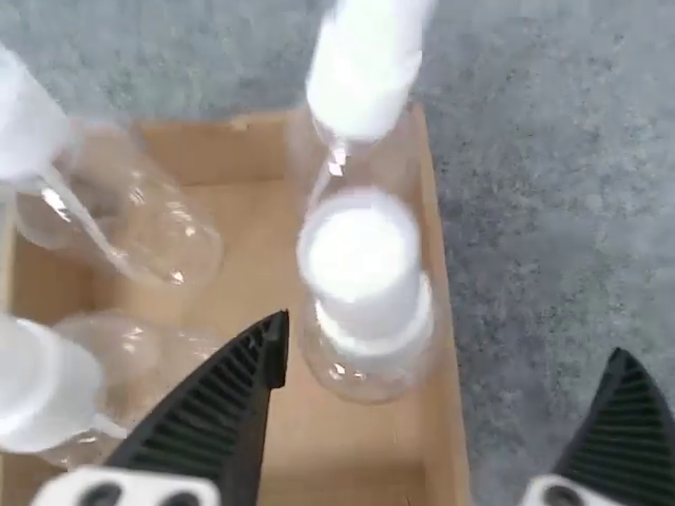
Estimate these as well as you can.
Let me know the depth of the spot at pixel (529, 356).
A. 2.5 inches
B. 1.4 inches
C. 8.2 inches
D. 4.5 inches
C.
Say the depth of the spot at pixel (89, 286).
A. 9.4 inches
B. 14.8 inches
A.
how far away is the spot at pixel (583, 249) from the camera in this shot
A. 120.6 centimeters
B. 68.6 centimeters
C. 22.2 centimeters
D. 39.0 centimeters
C.
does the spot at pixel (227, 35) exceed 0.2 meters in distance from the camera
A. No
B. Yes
B.
